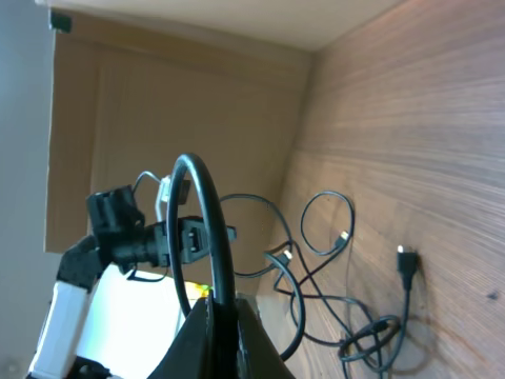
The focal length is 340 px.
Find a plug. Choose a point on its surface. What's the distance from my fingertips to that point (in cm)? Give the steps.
Where the fingertips would meet: pixel (224, 314), depth: about 9.5 cm
Plug: pixel (407, 257), depth: about 38.9 cm
Forward = object depth - fingertip depth = 38.9 - 9.5 = 29.4 cm
Right of the fingertips: about 21.0 cm
Down from the fingertips: about 4.4 cm
Straight-line distance = sqrt(forward^2 + right^2 + down^2) = sqrt(29.4^2 + 21.0^2 + 4.4^2) = 36.4 cm
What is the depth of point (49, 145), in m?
1.034
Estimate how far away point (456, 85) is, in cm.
37.3
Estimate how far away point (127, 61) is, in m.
0.987
